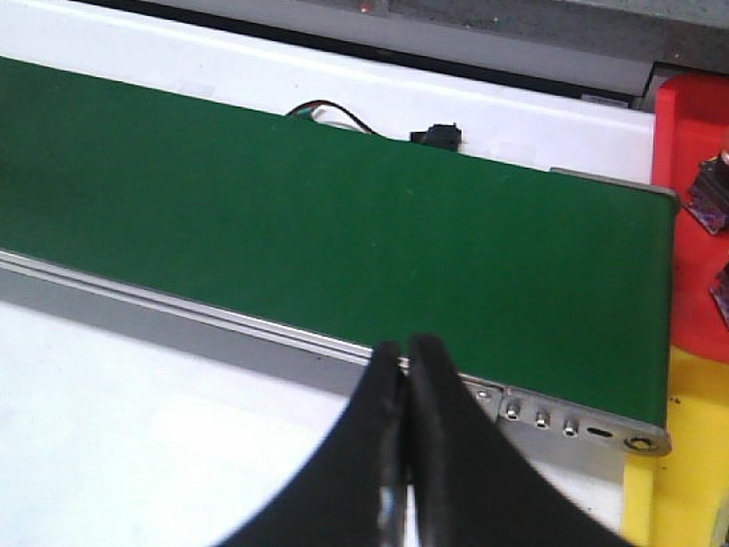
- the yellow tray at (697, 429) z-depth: 14.8 inches.
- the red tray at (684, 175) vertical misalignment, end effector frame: Down: 3.1 inches.
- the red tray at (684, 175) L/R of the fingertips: Right.
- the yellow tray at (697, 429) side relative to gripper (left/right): Right.
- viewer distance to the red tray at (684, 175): 19.7 inches.
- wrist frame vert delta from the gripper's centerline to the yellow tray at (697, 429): Down: 6.9 inches.
